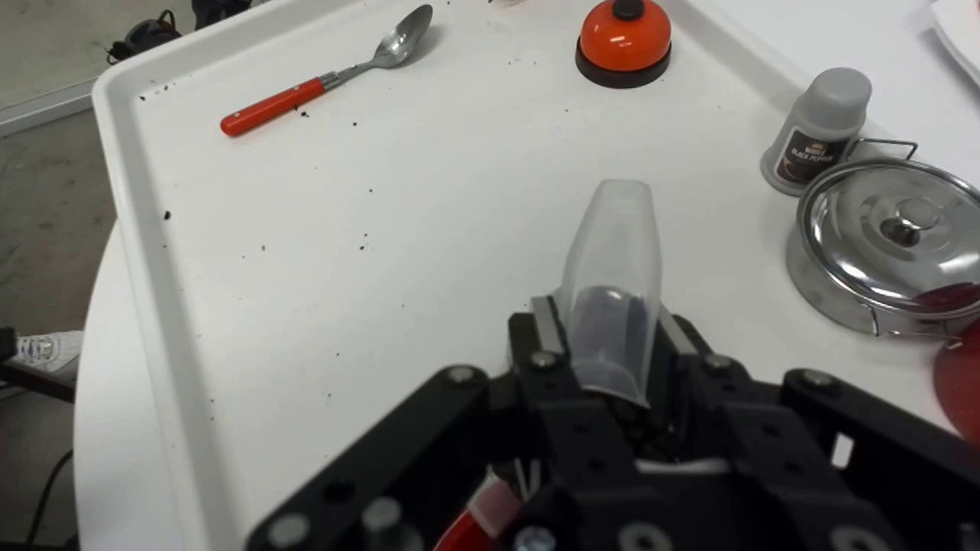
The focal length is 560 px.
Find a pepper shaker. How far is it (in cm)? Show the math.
Pixel: (820, 125)
Edge pixels: (788, 113), (851, 150)
Size in the image = √((851 - 788)² + (150 - 113)²) = 73 px
Real size ≈ 4.1 cm
Distance = focal length × real size / size in the image = 560 × 4.1 / 73 = 31.5 cm
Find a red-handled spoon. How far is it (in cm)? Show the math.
Pixel: (283, 99)
Edge pixels: (233, 136), (429, 25)
Size in the image = √((429 - 233)² + (136 - 25)²) = 225 px
Real size ≈ 17.9 cm
Distance = focal length × real size / size in the image = 560 × 17.9 / 225 = 44.6 cm
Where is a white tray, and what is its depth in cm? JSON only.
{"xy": [266, 322], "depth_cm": 36.1}
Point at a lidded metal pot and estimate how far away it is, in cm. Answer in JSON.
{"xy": [887, 228], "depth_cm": 29.2}
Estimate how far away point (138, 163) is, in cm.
43.6
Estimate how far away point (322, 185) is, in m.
0.409
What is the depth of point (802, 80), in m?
0.384
